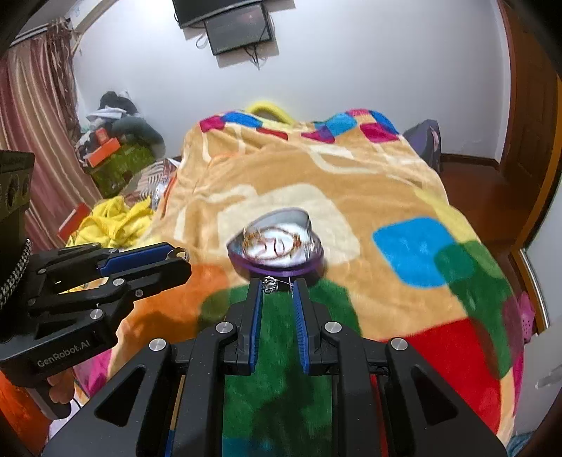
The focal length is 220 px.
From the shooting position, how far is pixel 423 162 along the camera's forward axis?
470 mm

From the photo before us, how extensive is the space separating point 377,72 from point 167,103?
5.046 feet

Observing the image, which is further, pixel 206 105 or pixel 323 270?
pixel 206 105

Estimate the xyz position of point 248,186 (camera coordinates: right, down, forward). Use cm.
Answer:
(-4.3, -7.9, 36.0)

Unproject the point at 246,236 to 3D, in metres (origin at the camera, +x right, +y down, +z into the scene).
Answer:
(-0.031, 0.004, 0.246)

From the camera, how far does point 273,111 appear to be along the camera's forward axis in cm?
130.3

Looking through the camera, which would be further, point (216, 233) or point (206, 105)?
point (206, 105)

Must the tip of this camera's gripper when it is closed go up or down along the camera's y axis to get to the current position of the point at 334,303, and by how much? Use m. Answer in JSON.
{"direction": "down", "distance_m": 0.025}

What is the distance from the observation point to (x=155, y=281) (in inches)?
4.34

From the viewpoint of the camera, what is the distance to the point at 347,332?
0.07m

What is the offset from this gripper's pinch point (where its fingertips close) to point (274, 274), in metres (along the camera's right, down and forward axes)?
(0.000, 0.001, 0.067)

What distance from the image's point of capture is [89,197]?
4.338ft

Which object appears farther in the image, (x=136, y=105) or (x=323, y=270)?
(x=136, y=105)

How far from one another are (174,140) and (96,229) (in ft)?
4.34

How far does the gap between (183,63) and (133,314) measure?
165.9cm

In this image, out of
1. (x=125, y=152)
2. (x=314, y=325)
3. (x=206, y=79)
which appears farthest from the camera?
(x=125, y=152)

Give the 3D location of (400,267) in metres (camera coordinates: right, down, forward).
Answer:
(0.127, 0.035, 0.189)

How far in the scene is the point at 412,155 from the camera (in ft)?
1.67

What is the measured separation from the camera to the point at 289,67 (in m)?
1.09

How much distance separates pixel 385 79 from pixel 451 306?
4.927 ft

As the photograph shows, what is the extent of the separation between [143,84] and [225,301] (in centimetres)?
188.7

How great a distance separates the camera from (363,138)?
603mm

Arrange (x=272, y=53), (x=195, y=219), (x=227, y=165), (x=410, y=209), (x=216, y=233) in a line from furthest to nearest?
(x=272, y=53)
(x=227, y=165)
(x=195, y=219)
(x=216, y=233)
(x=410, y=209)

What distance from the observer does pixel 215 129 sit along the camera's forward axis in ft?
2.06

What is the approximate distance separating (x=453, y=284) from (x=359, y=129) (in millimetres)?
612

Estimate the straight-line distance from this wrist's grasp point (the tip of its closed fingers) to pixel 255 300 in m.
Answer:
0.04

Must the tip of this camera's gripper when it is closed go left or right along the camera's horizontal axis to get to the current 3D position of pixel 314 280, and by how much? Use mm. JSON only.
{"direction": "right", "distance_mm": 37}
